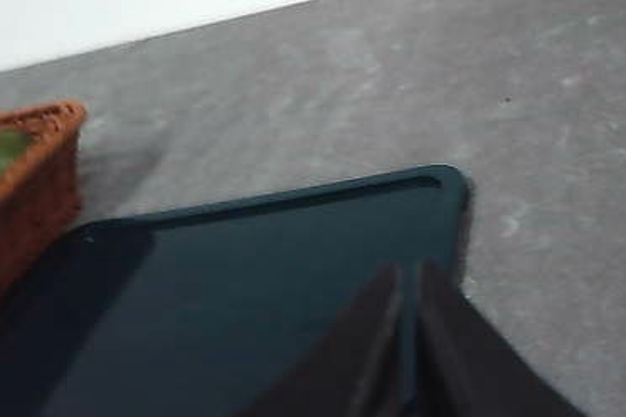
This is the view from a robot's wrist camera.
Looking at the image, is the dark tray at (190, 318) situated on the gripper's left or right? left
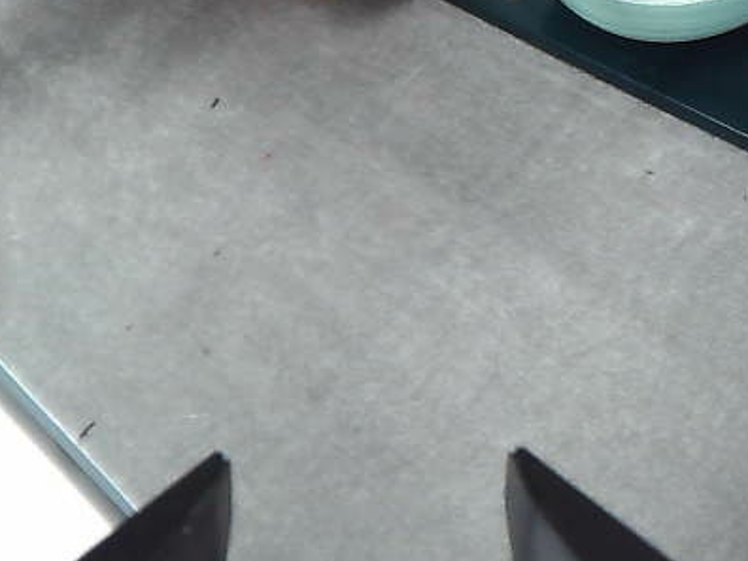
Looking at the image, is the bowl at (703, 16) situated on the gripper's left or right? right
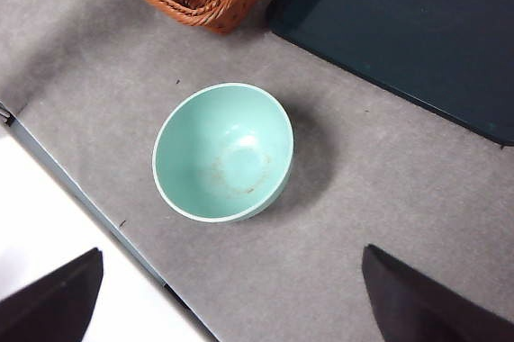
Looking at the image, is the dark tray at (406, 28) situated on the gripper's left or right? right
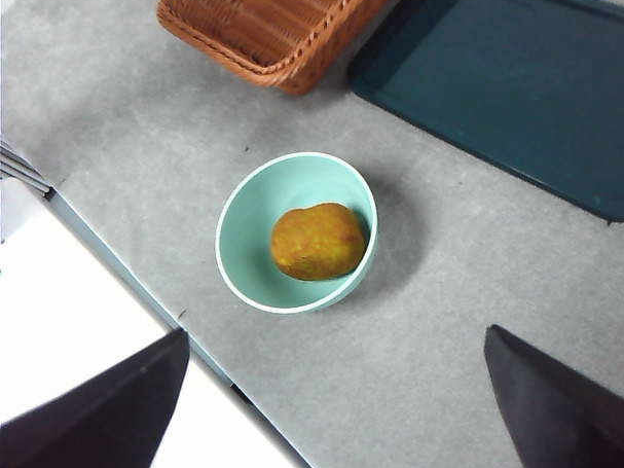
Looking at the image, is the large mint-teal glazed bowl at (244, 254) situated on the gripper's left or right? left
